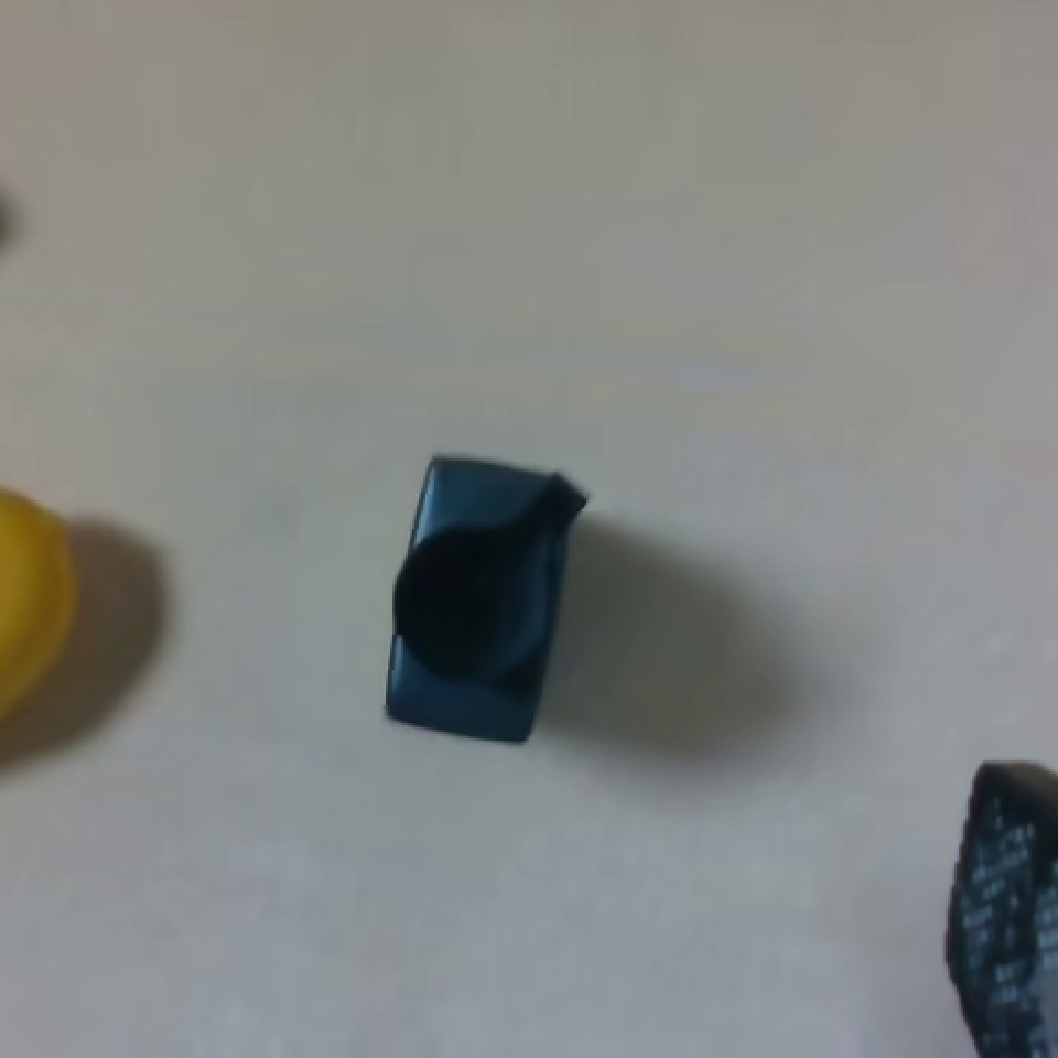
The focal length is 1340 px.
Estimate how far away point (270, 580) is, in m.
0.405
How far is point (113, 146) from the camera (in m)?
0.420
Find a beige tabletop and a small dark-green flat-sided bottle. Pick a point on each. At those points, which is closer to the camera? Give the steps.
Beige tabletop: at (790, 265), depth: about 40.3 cm
Small dark-green flat-sided bottle: at (479, 598), depth: about 26.7 cm
Compare the depths: 26.7 < 40.3
Closer: small dark-green flat-sided bottle
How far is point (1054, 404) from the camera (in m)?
0.394
